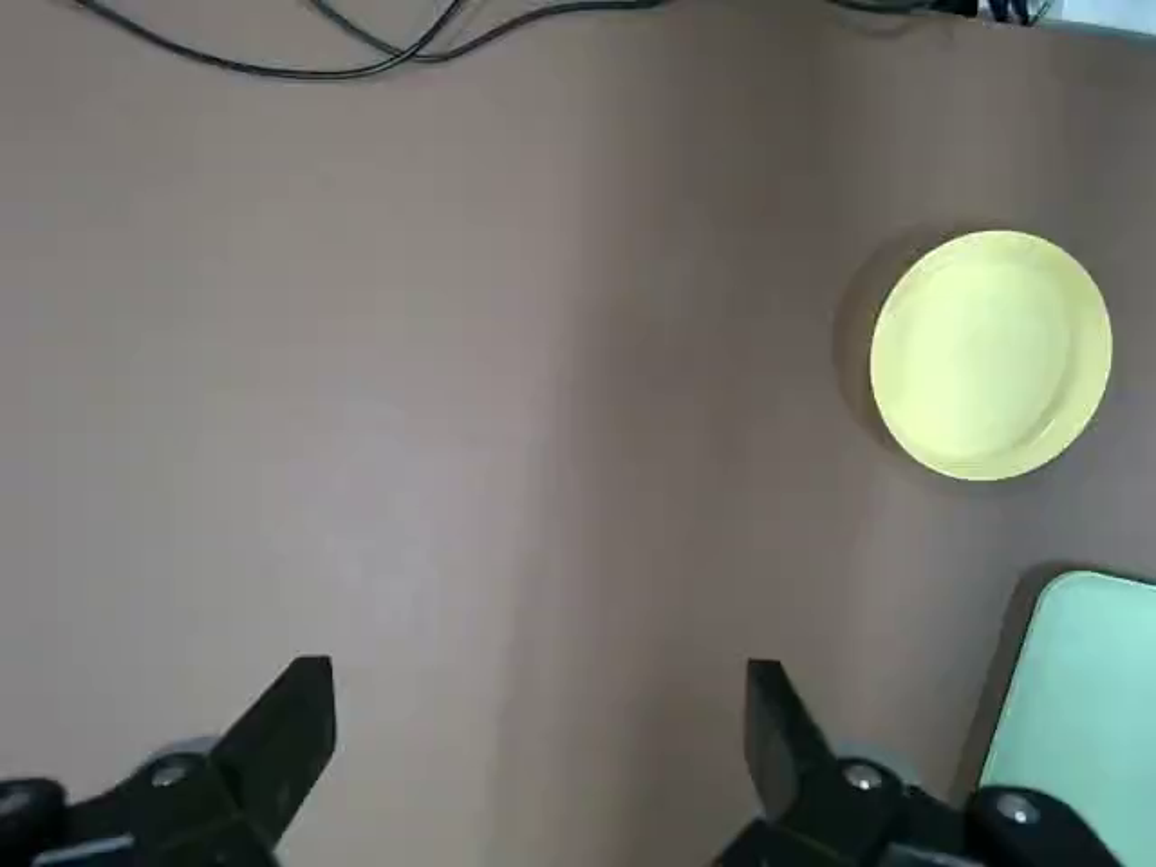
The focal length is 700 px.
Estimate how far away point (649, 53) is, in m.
0.503
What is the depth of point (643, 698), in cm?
56.0
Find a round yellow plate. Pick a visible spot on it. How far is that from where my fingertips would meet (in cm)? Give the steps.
Where the fingertips would meet: pixel (543, 670), depth ≈ 15.6 cm
Round yellow plate: pixel (994, 333), depth ≈ 53.2 cm
Forward = object depth − fingertip depth = 53.2 − 15.6 = 37.6 cm
Right of the fingertips ≈ 32.5 cm
Down from the fingertips ≈ -13.5 cm
Total distance = √(forward² + right² + down²) = √(37.6² + 32.5² + (-13.5)²) = 51.5 cm
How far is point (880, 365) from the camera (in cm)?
52.3
